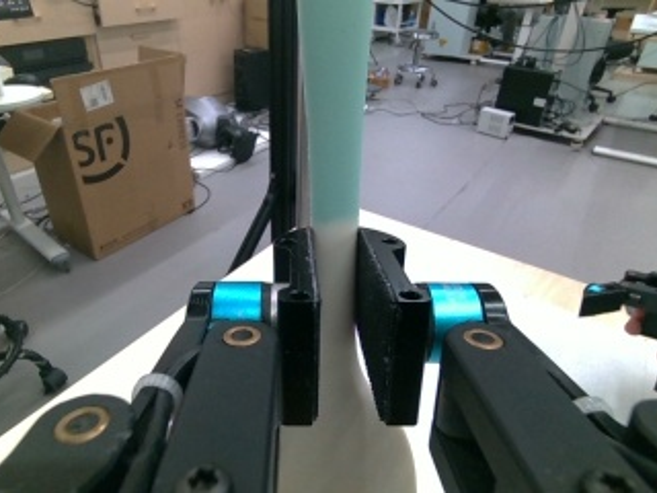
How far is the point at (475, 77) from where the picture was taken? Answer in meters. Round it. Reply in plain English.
Close to 4.6 metres.
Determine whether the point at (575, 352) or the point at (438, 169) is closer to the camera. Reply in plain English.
The point at (575, 352).
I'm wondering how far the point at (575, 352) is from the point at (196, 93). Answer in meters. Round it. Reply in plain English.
About 3.1 metres.
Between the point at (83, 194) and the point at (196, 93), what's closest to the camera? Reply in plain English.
The point at (83, 194) is in front.
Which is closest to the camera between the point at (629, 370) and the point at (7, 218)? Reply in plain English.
The point at (629, 370) is nearer.
